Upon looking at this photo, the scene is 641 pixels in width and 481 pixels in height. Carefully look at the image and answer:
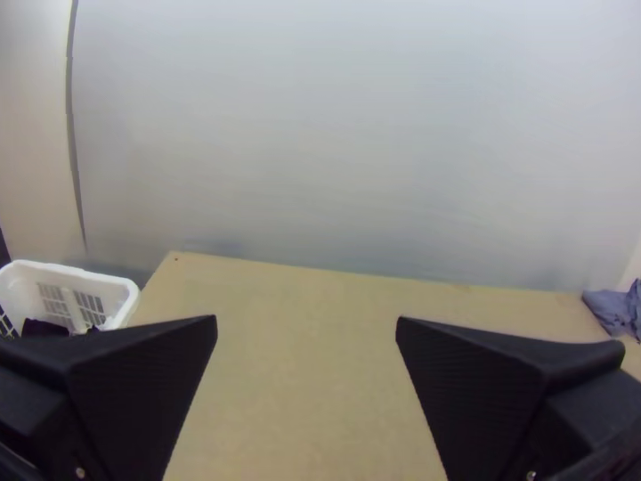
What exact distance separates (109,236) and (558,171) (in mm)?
1205

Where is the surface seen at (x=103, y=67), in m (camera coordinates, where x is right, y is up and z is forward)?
(-0.501, 0.414, 0.501)

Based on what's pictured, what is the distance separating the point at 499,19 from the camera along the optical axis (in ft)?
1.45

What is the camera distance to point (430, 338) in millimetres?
85

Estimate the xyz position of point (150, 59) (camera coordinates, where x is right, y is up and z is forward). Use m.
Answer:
(-0.361, 0.396, 0.503)

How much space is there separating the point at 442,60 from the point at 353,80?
0.19 meters

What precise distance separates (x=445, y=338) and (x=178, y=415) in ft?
0.26

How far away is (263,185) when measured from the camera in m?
0.64

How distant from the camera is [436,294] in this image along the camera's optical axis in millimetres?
559

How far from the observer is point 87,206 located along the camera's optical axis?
0.66 meters

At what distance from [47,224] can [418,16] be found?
115.8 centimetres

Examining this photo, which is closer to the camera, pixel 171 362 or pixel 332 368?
pixel 171 362

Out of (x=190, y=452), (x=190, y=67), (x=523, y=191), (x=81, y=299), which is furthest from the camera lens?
(x=523, y=191)

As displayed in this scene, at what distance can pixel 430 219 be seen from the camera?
0.67 metres

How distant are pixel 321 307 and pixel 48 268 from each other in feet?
1.80

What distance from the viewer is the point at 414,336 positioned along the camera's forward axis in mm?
95

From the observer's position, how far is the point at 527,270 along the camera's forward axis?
0.72m

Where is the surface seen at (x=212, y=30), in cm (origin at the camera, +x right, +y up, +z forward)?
(-21.0, 42.4, 48.4)

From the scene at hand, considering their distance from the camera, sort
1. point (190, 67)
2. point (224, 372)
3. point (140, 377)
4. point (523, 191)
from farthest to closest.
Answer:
point (523, 191), point (190, 67), point (224, 372), point (140, 377)

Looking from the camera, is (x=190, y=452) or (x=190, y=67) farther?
(x=190, y=67)

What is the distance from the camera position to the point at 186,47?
19.60 inches

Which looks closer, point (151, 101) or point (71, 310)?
point (71, 310)

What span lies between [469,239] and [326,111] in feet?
1.46
